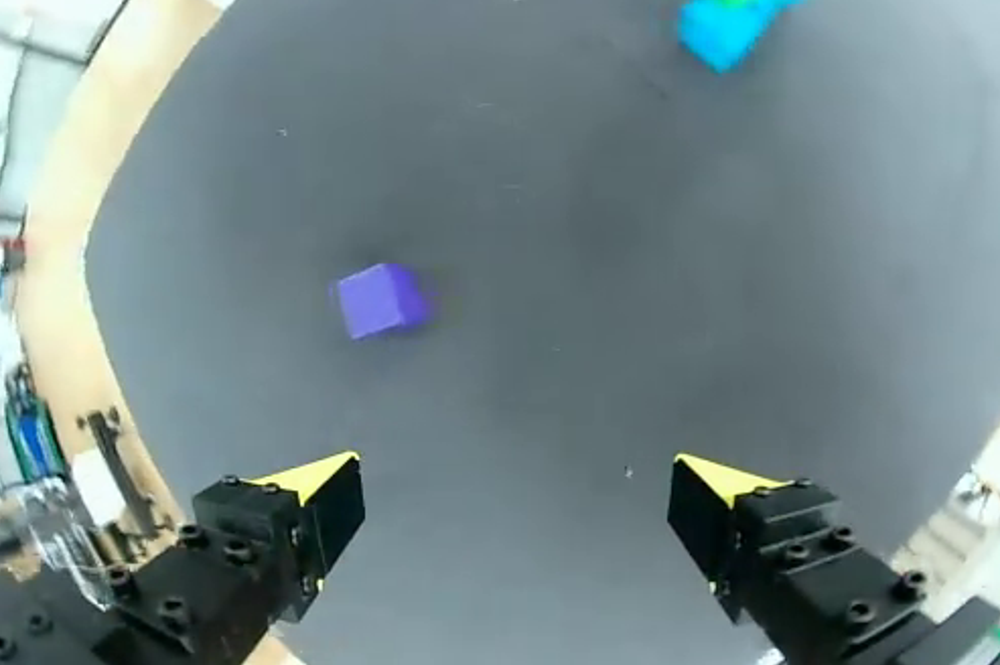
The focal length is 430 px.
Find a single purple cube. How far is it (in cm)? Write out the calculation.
Position in the image: (382, 301)
Endpoints: (377, 264), (389, 332)
Size in the image = √((389 - 377)² + (332 - 264)²) = 69 px
True size ≈ 3.2 cm
Distance = focal length × true size / size in the image = 430 × 3.2 / 69 = 19.9 cm
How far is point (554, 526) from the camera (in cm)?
21.0
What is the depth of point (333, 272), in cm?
22.7
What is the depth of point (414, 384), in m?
0.221
